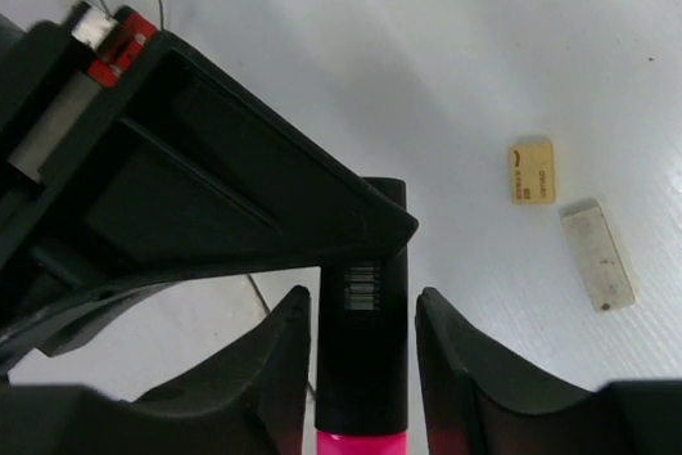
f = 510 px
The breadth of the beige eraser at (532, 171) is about 22mm.
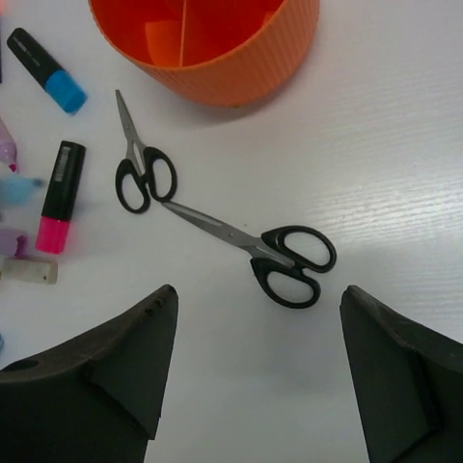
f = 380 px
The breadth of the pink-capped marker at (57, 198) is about 25mm.
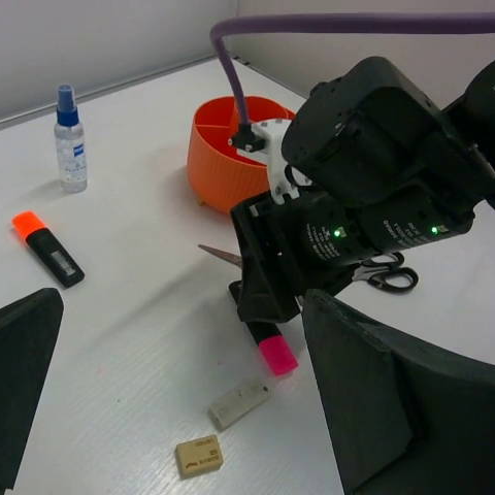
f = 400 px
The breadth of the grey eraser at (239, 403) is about 22mm.
